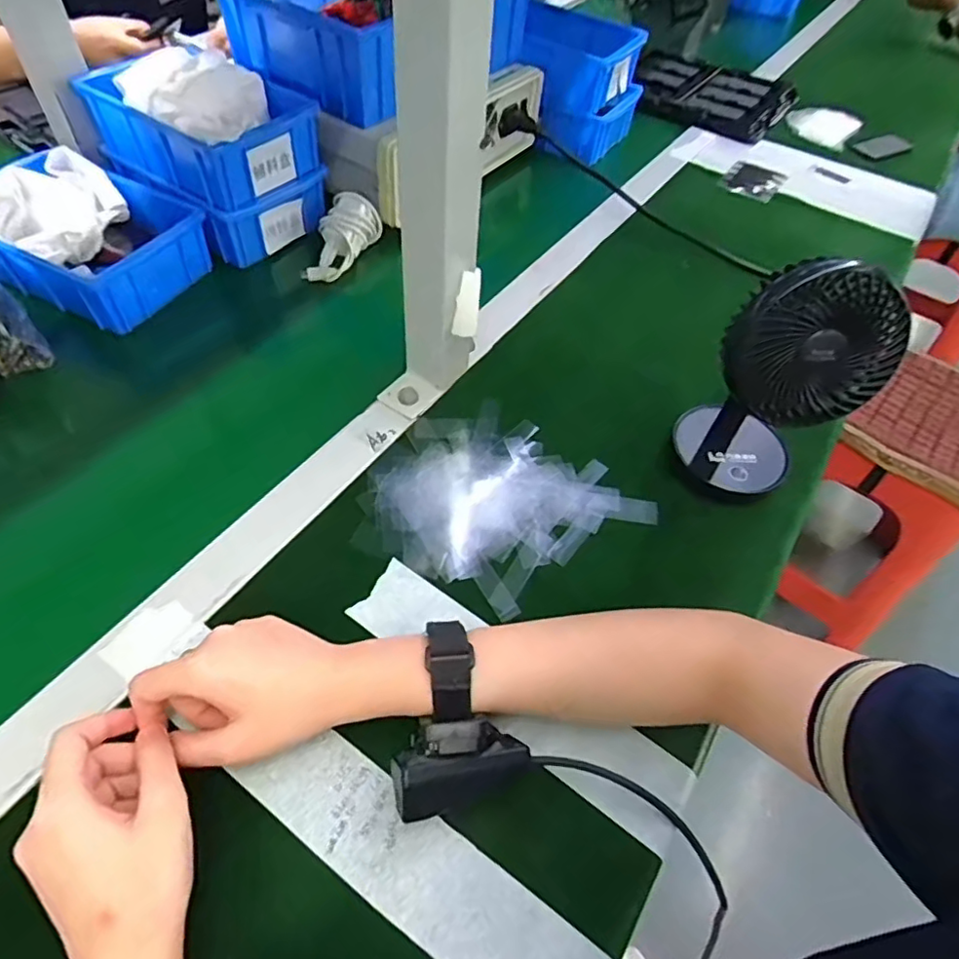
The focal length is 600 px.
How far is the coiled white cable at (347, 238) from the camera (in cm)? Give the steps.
Edge pixels: (364, 197), (312, 283)
Physical size ≈ 10.5 cm
Size in the image = sqrt((364 - 312)^2 + (283 - 197)^2) = 100 px
Depth = focal length * physical size / size in the image = 600 * 10.5 / 100 = 63.0 cm
